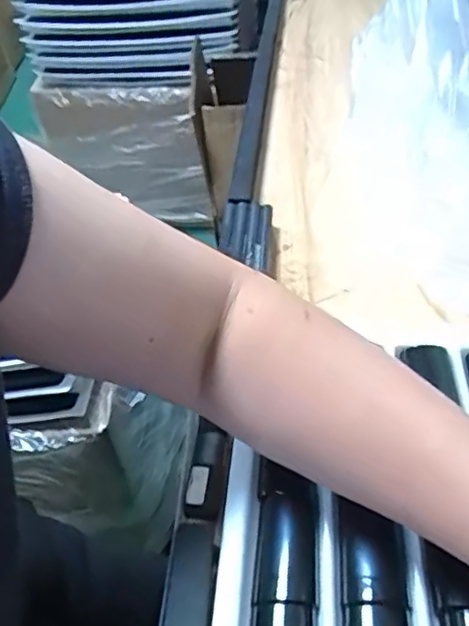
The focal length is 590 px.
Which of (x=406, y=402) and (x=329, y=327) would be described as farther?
(x=329, y=327)

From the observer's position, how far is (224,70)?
1.112 m

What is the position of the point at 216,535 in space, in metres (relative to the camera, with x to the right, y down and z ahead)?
(-0.010, 0.126, 0.337)

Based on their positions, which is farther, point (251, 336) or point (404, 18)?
point (404, 18)

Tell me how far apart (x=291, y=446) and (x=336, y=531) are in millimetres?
59

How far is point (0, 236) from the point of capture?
0.228m

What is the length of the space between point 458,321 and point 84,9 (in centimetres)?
125.0

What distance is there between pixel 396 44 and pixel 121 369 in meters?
0.564

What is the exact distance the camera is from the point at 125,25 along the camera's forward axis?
1.346 m

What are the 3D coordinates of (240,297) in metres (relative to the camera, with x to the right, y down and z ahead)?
(0.003, -0.008, 0.301)

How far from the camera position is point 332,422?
288 millimetres

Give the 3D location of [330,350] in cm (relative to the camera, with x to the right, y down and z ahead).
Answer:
(4.8, 1.9, 29.6)

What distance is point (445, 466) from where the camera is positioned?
262 millimetres

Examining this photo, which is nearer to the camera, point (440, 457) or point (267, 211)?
point (440, 457)

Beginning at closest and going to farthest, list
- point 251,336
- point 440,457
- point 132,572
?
point 440,457 < point 251,336 < point 132,572

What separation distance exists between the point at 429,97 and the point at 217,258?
0.349 meters

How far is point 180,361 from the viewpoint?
1.013ft

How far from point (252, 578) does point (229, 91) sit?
3.177 feet

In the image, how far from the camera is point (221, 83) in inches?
44.43

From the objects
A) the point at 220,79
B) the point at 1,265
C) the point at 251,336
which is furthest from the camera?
the point at 220,79

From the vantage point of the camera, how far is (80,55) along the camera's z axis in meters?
1.390

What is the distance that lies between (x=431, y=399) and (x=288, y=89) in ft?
1.915

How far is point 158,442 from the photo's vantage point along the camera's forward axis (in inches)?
31.64
